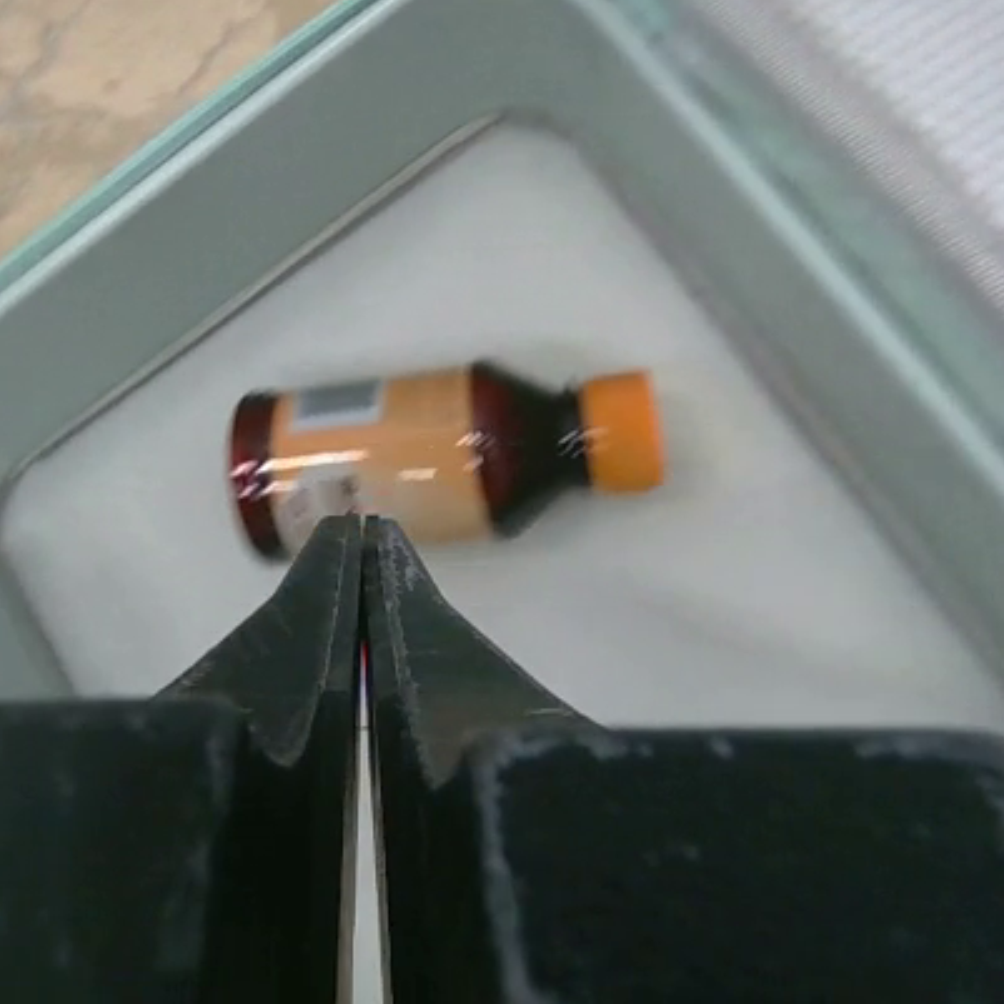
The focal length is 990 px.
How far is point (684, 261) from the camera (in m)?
0.254
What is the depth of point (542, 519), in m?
0.257
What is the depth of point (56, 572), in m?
0.287
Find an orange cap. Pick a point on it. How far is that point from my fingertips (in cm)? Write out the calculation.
Where the fingertips would meet: at (363, 539), depth ≈ 14.9 cm
Orange cap: at (617, 404), depth ≈ 21.5 cm
Forward = object depth − fingertip depth = 21.5 − 14.9 = 6.6 cm
Right of the fingertips ≈ 5.5 cm
Down from the fingertips ≈ -2.2 cm
Total distance = √(forward² + right² + down²) = √(6.6² + 5.5² + (-2.2)²) = 8.9 cm
